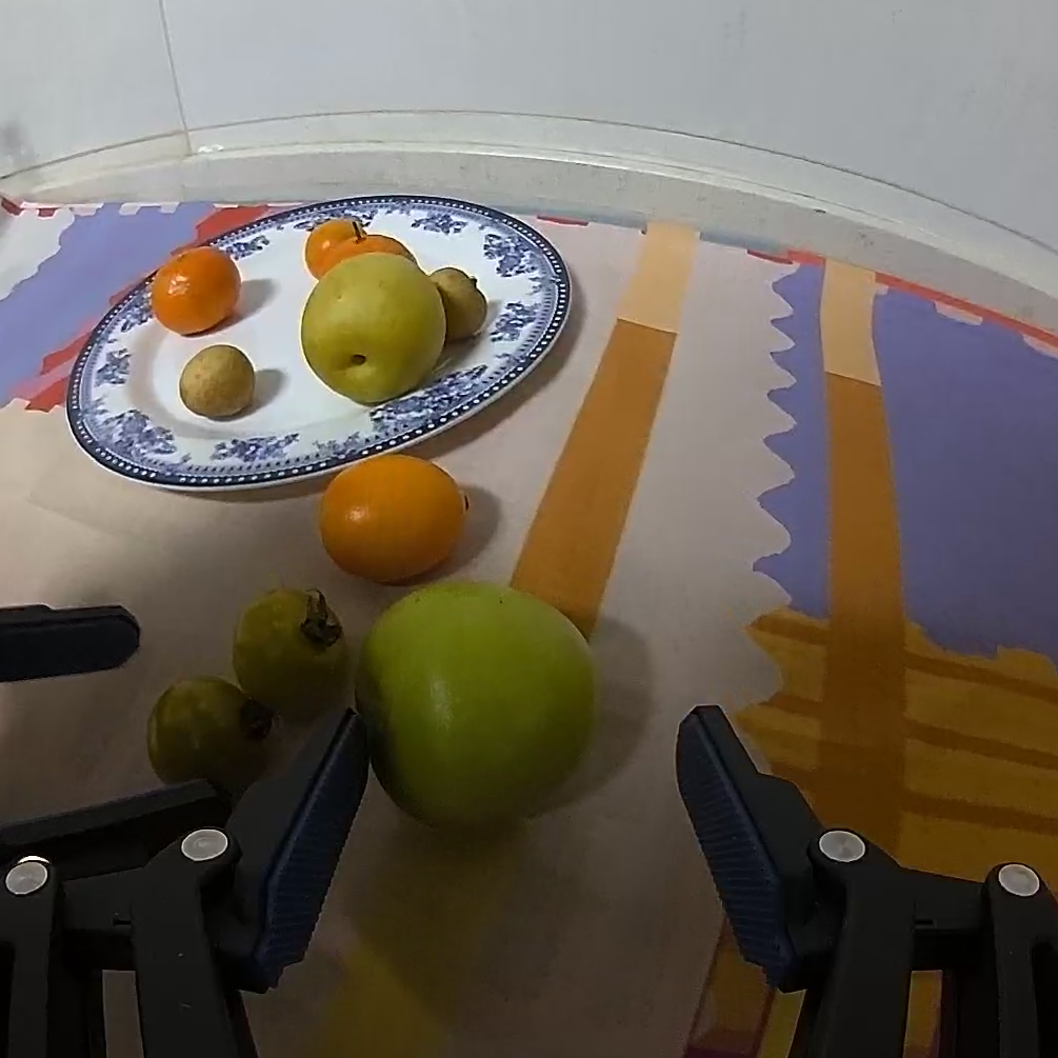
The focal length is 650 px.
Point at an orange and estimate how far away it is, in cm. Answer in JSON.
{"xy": [393, 516], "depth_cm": 15.7}
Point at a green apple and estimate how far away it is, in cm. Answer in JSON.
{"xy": [375, 325], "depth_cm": 19.1}
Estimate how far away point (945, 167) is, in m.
0.218
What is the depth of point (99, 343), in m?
0.242
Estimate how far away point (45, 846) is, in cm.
8.1
